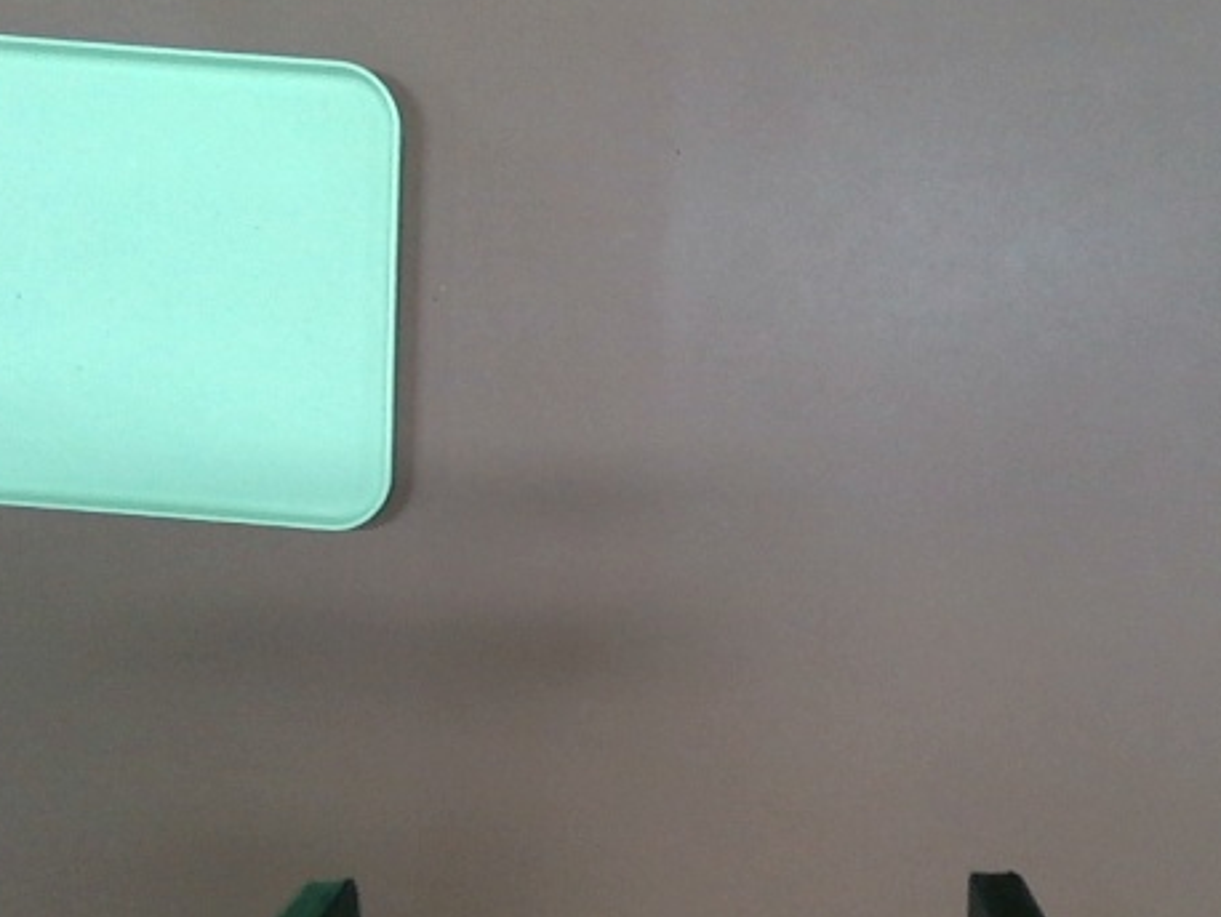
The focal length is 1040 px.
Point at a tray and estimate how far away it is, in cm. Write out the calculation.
Location: (137, 243)
Edge pixels: (113, 509), (149, 50)
Apparent size = √((149 − 113)² + (509 − 50)²) = 460 px
Real size ≈ 26.6 cm
Depth = focal length × real size / apparent size = 1040 × 26.6 / 460 = 60.1 cm
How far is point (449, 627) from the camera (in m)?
0.63
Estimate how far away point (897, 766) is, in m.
0.64
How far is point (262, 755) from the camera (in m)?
0.65
